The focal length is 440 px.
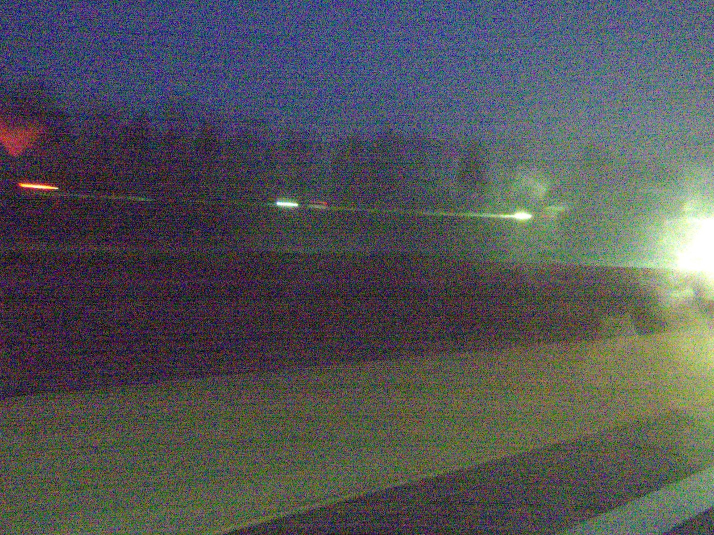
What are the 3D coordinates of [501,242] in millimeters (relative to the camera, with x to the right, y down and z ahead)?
(16750, -2808, 50759)

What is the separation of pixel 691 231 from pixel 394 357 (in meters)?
76.2

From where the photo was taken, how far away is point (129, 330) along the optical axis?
2.96 meters

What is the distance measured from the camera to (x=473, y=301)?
4782mm

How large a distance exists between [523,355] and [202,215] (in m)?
36.5

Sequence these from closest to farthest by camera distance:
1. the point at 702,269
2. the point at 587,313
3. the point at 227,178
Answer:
the point at 587,313, the point at 702,269, the point at 227,178

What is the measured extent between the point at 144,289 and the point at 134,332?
2.10 feet

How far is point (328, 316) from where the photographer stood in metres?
3.81

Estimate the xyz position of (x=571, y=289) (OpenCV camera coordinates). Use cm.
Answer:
(293, 29, 595)

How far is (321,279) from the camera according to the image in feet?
14.6

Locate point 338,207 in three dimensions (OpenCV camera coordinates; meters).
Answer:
(-2.06, -6.63, 50.99)

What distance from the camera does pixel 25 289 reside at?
3.06m

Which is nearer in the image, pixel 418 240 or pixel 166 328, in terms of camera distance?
pixel 166 328

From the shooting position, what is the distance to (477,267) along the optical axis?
5797mm

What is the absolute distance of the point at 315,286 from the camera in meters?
4.34

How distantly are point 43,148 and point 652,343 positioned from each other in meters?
39.0

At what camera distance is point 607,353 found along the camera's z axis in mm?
4723

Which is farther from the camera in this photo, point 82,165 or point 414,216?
point 414,216

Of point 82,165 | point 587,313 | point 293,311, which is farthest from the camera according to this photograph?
point 82,165

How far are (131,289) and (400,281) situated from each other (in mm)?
2597

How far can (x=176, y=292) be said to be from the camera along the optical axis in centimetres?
356

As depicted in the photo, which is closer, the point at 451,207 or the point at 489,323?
the point at 489,323

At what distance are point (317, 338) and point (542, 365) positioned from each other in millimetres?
2225
